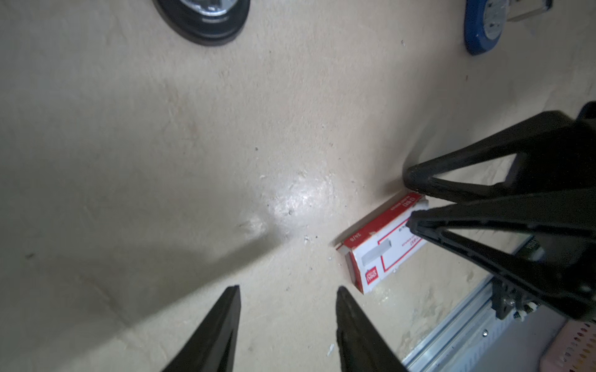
The camera's distance to the point at (345, 92) comes out to 120 mm.
The camera's distance to the point at (436, 166) comes out to 139 mm.
The camera's distance to the point at (92, 166) comes out to 80 mm.
